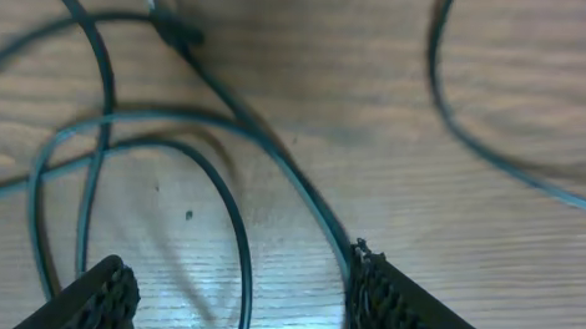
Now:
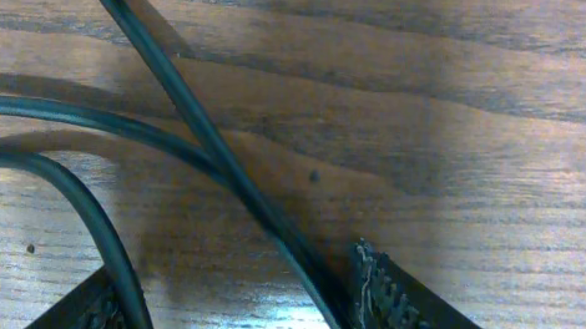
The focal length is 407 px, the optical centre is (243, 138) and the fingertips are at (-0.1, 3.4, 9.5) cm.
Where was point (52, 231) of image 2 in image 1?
[168, 179]
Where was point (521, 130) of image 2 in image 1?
[385, 112]
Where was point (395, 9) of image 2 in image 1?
[324, 63]
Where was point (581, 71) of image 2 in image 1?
[406, 85]
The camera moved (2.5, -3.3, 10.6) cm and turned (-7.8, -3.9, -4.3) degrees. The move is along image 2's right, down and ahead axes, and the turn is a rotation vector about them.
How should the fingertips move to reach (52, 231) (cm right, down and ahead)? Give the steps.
Same point in image 1: (168, 179)
Lens distortion: small
Without the rotation = (168, 179) rotated by (7.8, 3.9, 4.3) degrees = (196, 119)
Parallax in x = 196 - 52 = 144 px
Pixels from centre = 196 - 243 = -47 px
Depth = (focal length · move right - pixels from centre · move ahead) / parallax = (407 · 2.5 - (-47) · 10.6) / 144 = (1017.5 - (-498.2)) / 144 = 1515.7 / 144 = 10.5 cm
Right of the camera = (x - centre x) · depth / focal length = (52 - 243) · 10.5 / 407 = -4.9 cm
Down from the camera = (y - centre y) · depth / focal length = (231 - 138) · 10.5 / 407 = 2.4 cm
Offset = (right, down, depth) - fingertips = (-4.9, 2.4, 10.5) - (-0.1, 3.4, 9.5) = (-4.8, -1.0, 1.0) cm
Between the fingers? maybe
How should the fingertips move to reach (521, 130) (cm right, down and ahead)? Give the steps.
Same point in image 1: (385, 112)
Lens distortion: small
Without the rotation = (385, 112) rotated by (7.8, 3.9, 4.3) degrees = (423, 66)
Parallax in x = 423 - 521 = -98 px
Pixels from centre = 423 - 243 = 180 px
Depth = (focal length · move right - pixels from centre · move ahead) / parallax = (407 · 2.5 - 180 · 10.6) / (-98) = (1017.5 - 1908) / (-98) = -890.5 / (-98) = 9.1 cm
Right of the camera = (x - centre x) · depth / focal length = (521 - 243) · 9.1 / 407 = 6.2 cm
Down from the camera = (y - centre y) · depth / focal length = (130 - 138) · 9.1 / 407 = -0.2 cm
Offset = (right, down, depth) - fingertips = (6.2, -0.2, 9.1) - (-0.1, 3.4, 9.5) = (6.3, -3.6, -0.4) cm
Between the fingers? no
